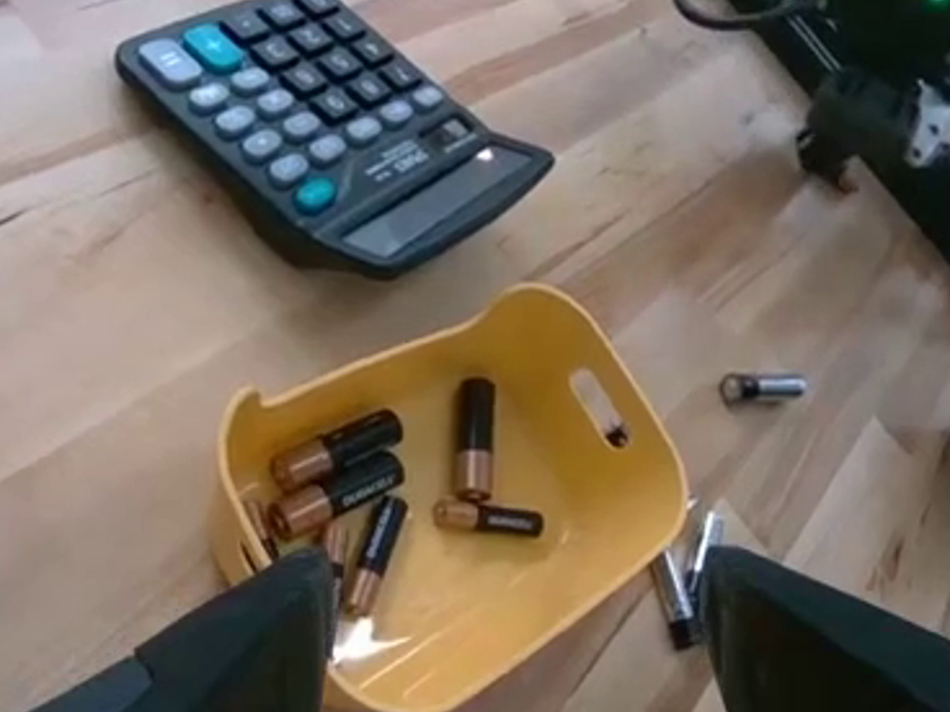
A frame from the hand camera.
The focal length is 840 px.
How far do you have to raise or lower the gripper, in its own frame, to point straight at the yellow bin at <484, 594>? The gripper's vertical error to the yellow bin at <484, 594>, expressed in its own frame, is 4 in down.
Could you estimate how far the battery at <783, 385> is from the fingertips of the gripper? From the end effector fingertips to the battery at <783, 385> it is 14 in.
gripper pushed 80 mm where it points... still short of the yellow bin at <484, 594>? Yes
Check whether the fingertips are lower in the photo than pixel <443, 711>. No.
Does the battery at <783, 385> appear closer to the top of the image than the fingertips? Yes.
